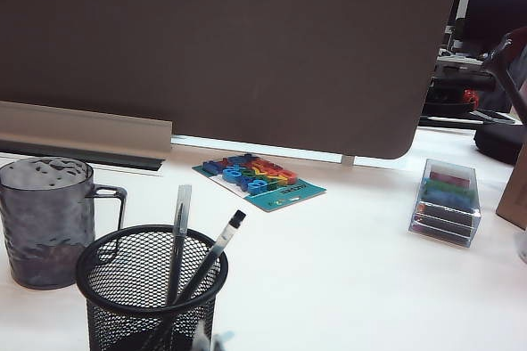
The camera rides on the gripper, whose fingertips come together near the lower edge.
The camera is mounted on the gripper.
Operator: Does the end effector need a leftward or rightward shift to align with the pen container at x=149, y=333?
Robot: Left
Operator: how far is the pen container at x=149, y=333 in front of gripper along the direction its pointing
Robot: 8.7 centimetres
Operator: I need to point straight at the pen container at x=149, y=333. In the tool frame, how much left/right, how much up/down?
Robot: Left by 4.7 centimetres, down by 10.4 centimetres
